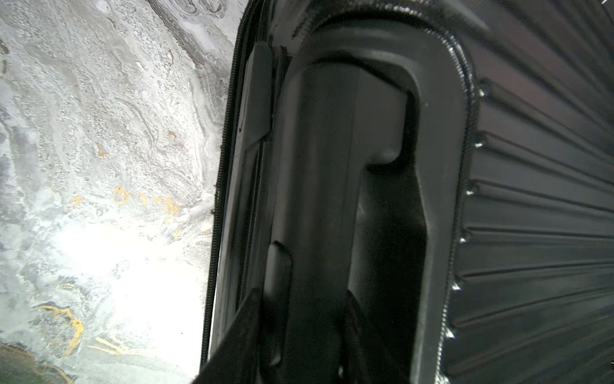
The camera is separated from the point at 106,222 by 21.1 cm.
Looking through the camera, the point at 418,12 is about 7.2 cm away.
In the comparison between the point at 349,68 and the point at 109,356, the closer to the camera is the point at 349,68.
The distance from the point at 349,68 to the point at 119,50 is 25.4 cm.
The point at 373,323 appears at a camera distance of 8.4 cm.
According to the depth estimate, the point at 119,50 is 20.8 cm from the camera.
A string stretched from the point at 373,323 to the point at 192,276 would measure 22.9 cm.
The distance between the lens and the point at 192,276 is 24.6 cm.
